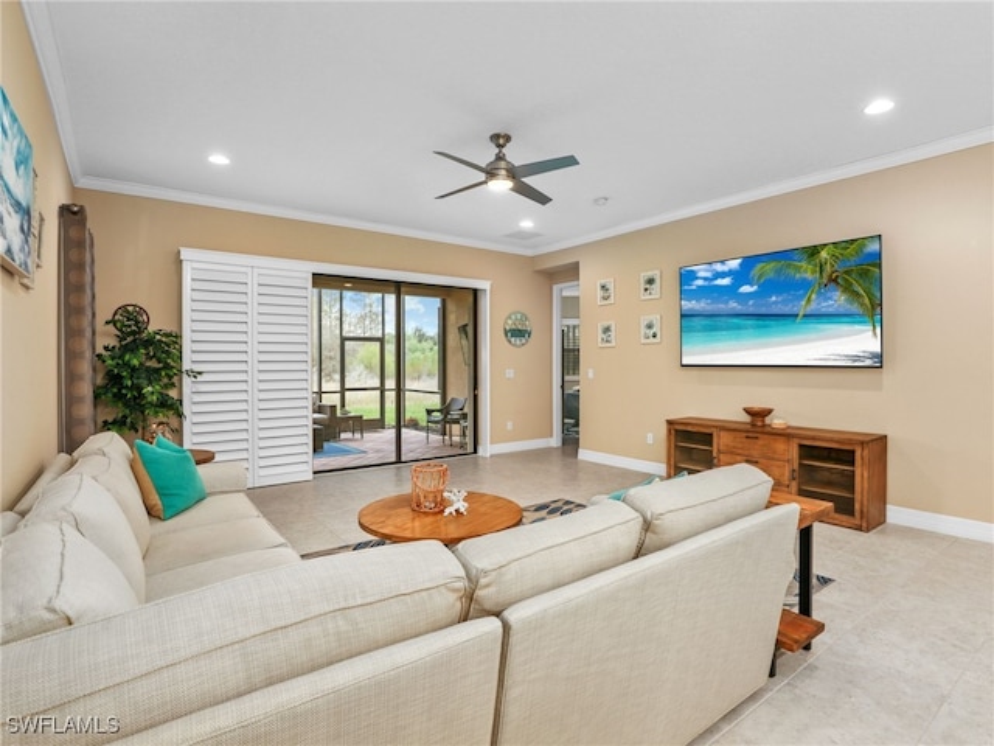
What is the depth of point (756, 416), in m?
4.50
